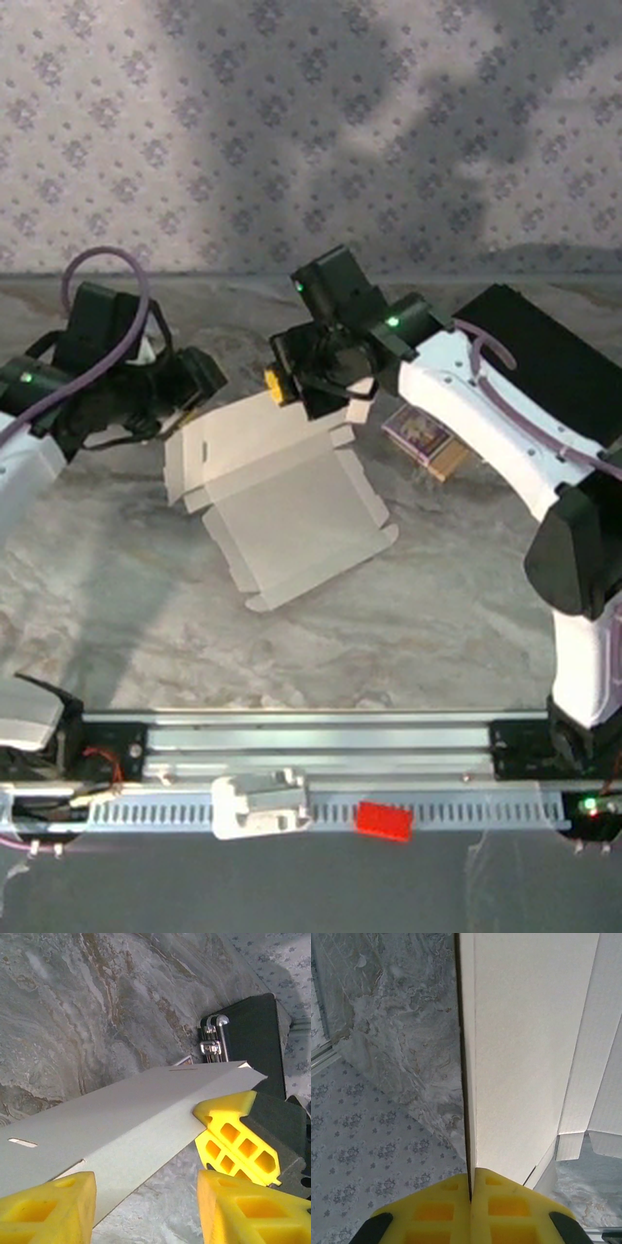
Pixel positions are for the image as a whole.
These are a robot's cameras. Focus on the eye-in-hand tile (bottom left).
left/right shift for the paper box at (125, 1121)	left: 0.5 inches
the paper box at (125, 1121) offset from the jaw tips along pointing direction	2.5 inches
